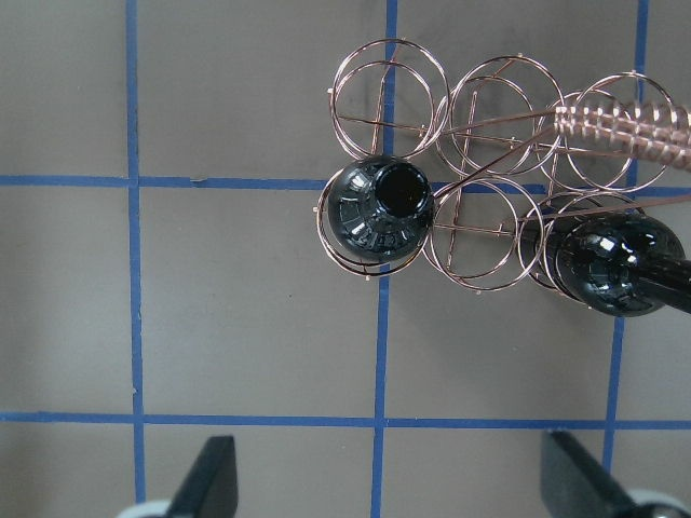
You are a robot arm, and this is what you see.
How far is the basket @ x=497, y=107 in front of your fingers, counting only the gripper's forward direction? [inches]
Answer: 13.1 in.
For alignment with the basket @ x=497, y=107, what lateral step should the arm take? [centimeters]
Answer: Right 13.0 cm.
